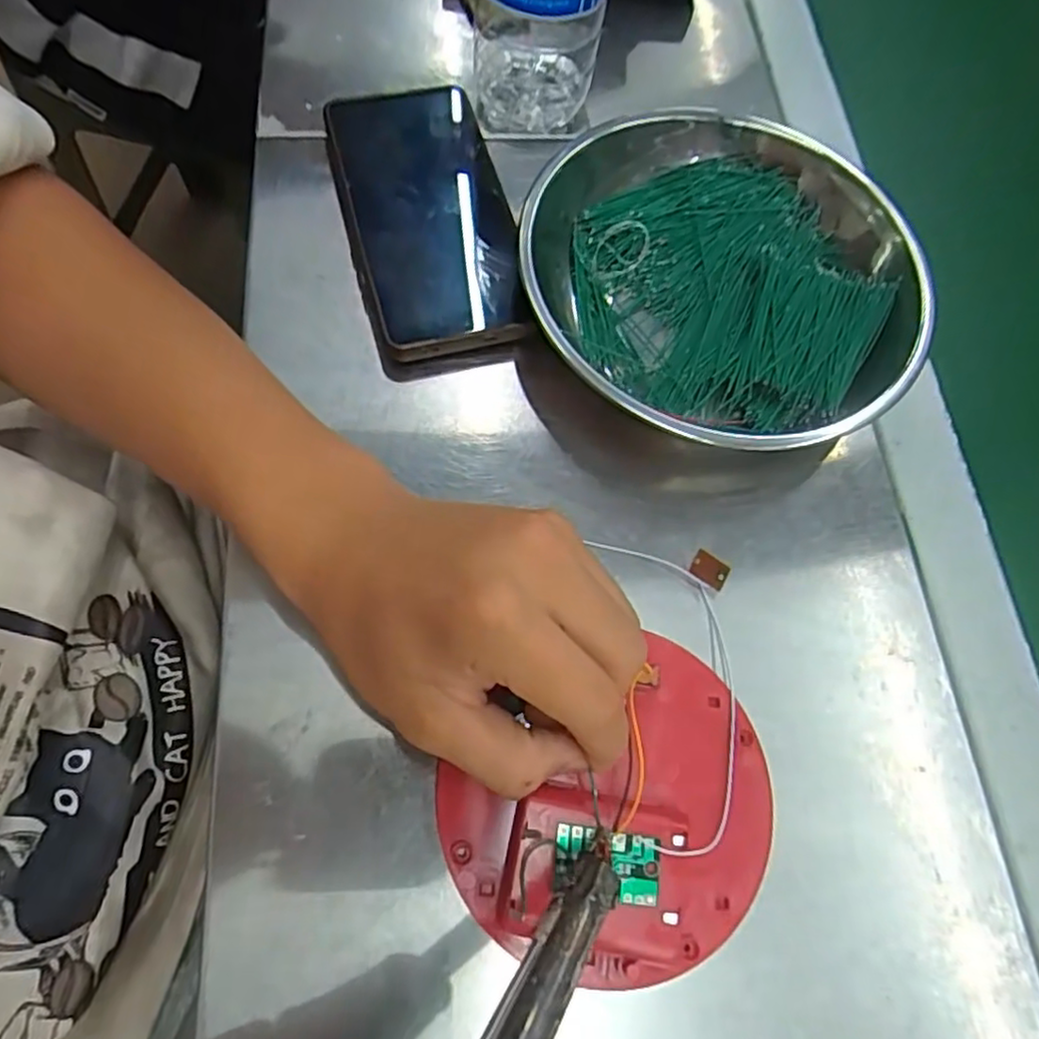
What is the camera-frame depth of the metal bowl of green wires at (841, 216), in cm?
31.9
